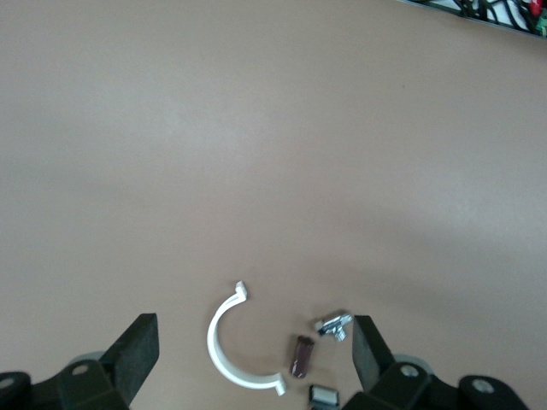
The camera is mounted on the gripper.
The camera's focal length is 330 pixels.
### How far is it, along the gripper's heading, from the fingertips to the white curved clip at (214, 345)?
15 inches

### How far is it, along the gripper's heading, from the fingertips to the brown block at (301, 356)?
14 inches

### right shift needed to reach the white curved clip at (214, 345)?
no

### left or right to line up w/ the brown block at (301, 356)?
right

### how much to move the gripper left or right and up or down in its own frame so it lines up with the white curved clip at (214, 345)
4 inches left, 8 inches down

